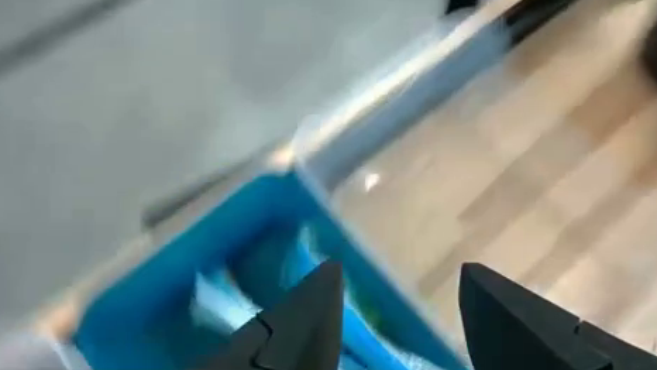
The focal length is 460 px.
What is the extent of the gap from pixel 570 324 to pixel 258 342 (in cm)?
4.9

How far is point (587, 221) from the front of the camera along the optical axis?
288mm

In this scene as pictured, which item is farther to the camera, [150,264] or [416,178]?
[416,178]

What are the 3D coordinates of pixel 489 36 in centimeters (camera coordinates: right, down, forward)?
(11.9, -10.9, 33.0)

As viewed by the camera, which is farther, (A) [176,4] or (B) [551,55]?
(A) [176,4]

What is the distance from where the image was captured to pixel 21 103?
1.423m

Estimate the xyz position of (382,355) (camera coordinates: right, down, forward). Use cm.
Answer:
(2.5, 7.9, 20.7)

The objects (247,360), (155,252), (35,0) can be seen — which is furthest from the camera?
(35,0)

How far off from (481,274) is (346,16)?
1479 mm

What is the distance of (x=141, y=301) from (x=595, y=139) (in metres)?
0.314

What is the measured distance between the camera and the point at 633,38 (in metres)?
0.344

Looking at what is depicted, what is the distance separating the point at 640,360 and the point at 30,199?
1480mm

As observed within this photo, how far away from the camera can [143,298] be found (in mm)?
251

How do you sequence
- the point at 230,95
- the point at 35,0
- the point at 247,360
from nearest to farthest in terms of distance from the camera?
1. the point at 247,360
2. the point at 230,95
3. the point at 35,0

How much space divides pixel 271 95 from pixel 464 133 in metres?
1.095

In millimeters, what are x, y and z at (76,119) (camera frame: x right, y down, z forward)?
(-719, -187, 1383)

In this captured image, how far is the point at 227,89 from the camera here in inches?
54.49

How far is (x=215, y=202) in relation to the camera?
0.243 meters

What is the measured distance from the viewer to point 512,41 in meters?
0.340

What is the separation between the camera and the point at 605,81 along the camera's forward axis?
13.04 inches

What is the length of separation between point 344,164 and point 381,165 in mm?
27

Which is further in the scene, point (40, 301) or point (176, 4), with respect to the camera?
point (176, 4)

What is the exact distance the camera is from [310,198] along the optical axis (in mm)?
245
